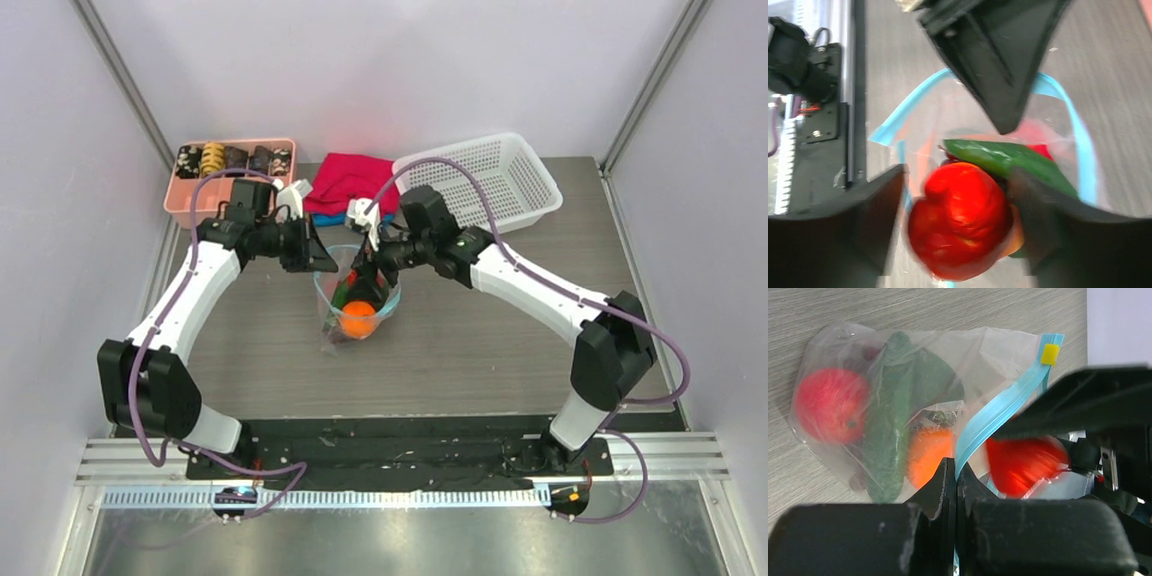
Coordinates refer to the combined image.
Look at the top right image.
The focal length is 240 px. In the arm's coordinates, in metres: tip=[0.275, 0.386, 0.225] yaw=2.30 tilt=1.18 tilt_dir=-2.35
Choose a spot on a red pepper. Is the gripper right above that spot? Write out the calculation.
Red pepper: pixel (960, 223)
Spot straight below the gripper: (956, 171)
Gap right in the image ≈ 0.005 m
Gap up in the image ≈ -0.030 m
Image right, in the arm's axes = (cos(yaw), sin(yaw)) = (cos(2.30), sin(2.30)) = (-0.666, 0.746)
Image up, in the arm's axes = (-sin(yaw), cos(yaw)) = (-0.746, -0.666)
Move = gap right × image right + gap up × image up = 0.005 × (-0.666, 0.746) + (-0.030) × (-0.746, -0.666) = (0.019, 0.024) m
Goal = tip + move = (0.275, 0.386) + (0.019, 0.024) = (0.294, 0.410) m
Length of the move = √(0.019² + 0.024²) = 0.031 m
Lined up (within 0.02 m)? 0.031 ≥ 0.02, so no
